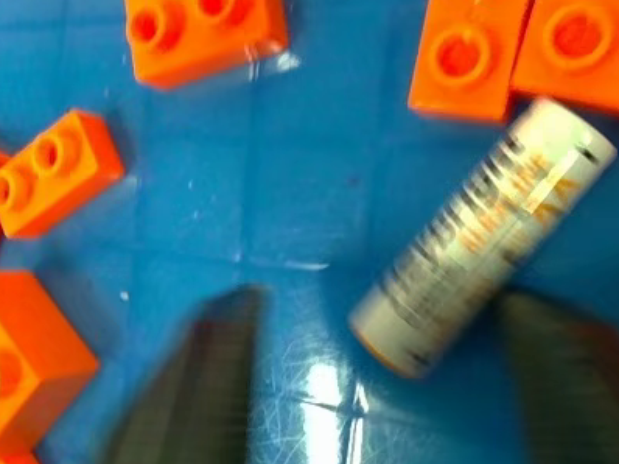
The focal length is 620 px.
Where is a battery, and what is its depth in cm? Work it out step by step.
Location: (481, 256)
Edges: (377, 357), (582, 119)
Size in the image = sqrt((582 - 377)^2 + (357 - 119)^2) = 314 px
Real size ≈ 5.1 cm
Depth = focal length * real size / size in the image = 620 * 5.1 / 314 = 10.1 cm
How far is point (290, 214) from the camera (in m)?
0.12
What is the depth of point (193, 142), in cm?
13.2
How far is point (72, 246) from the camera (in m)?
0.14
